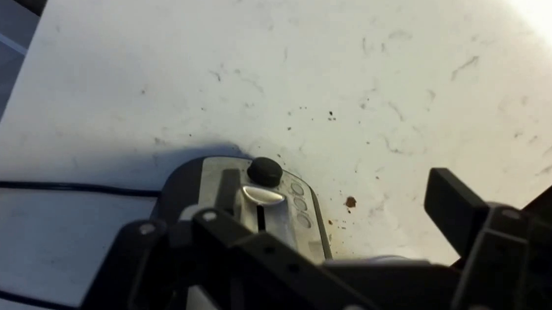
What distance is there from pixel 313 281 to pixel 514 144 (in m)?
0.37

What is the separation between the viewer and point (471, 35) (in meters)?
0.31

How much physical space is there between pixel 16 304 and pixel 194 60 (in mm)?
360

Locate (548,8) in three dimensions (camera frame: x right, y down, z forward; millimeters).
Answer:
(227, -122, 303)

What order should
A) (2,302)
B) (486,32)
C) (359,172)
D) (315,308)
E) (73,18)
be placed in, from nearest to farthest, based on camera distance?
(315,308) < (73,18) < (486,32) < (359,172) < (2,302)

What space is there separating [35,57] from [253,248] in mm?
284

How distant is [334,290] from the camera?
0.249 feet

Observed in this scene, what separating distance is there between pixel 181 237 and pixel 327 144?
0.25 metres

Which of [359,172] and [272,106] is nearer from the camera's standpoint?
[272,106]

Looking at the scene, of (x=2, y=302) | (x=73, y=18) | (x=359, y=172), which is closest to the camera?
(x=73, y=18)

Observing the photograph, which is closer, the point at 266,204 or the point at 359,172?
the point at 266,204

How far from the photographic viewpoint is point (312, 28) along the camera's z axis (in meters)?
0.29

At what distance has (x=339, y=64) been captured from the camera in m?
0.31

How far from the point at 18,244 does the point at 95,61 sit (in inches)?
8.85

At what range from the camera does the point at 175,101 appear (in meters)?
0.31

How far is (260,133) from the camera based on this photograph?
333mm

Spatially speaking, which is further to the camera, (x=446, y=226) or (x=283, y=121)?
(x=283, y=121)

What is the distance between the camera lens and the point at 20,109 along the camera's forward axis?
0.30m

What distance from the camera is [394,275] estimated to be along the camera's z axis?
0.09 metres

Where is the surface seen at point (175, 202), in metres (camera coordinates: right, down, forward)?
(-0.080, 0.037, 0.285)

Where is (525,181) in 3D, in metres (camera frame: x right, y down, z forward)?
(0.266, 0.029, 0.390)

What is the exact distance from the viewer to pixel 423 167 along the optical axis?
36.7cm

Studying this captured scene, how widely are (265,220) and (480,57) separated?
234 mm
